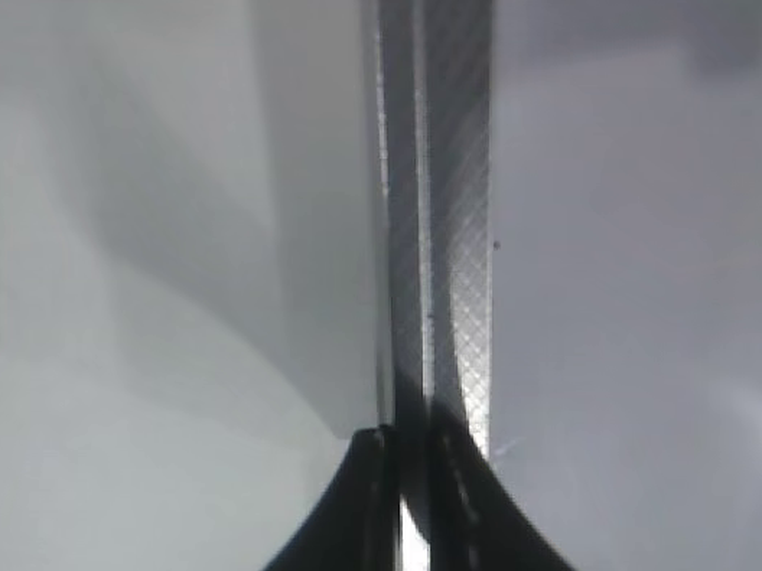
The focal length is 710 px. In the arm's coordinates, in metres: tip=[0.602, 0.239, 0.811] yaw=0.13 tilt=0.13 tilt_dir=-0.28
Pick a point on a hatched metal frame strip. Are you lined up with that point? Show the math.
Hatched metal frame strip: at (461, 261)
Where the gripper would land: (397, 414)
Error right in the image ≈ 0.010 m
Error up in the image ≈ 0.036 m
Image right, in the arm's axes = (cos(yaw), sin(yaw)) = (cos(0.13), sin(0.13)) = (0.992, 0.130)
Image up, in the arm's axes = (-sin(yaw), cos(yaw)) = (-0.130, 0.992)
Move = error right × image right + error up × image up = 0.010 × (0.992, 0.130) + 0.036 × (-0.130, 0.992) = (0.005, 0.037) m
Goal = tip + move = (0.602, 0.239) + (0.005, 0.037) = (0.607, 0.276) m
Distance to move = √(0.005² + 0.037²) = 0.037 m
Lined up (within 0.02 m)? 0.037 ≥ 0.02, so no
